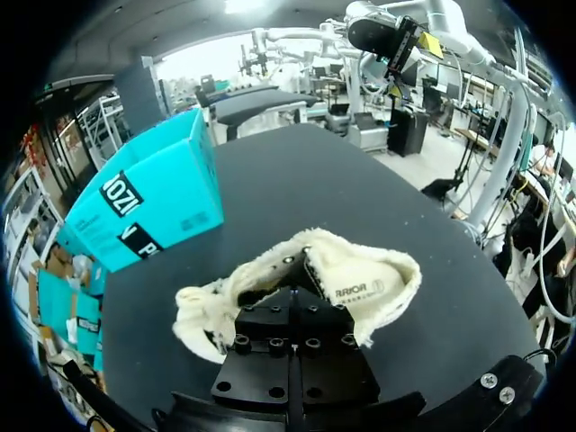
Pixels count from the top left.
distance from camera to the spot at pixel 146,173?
0.190 meters.
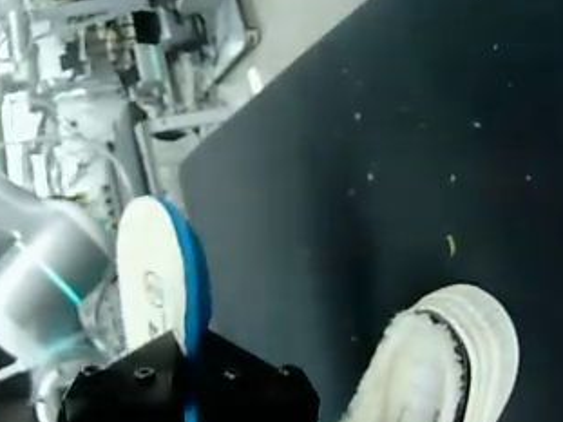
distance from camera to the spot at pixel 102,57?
3.243 meters.
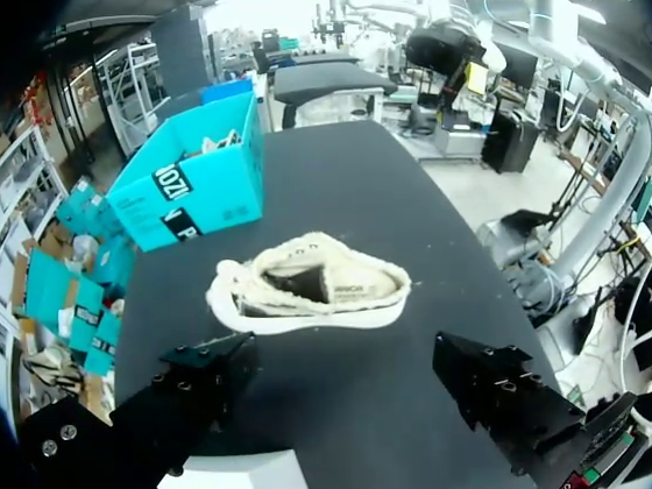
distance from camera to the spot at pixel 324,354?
0.286 meters.
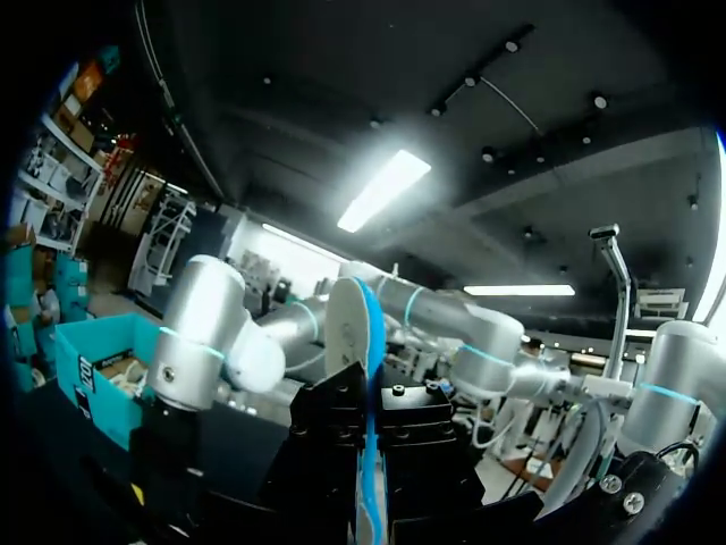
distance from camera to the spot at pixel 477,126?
1.599 meters.
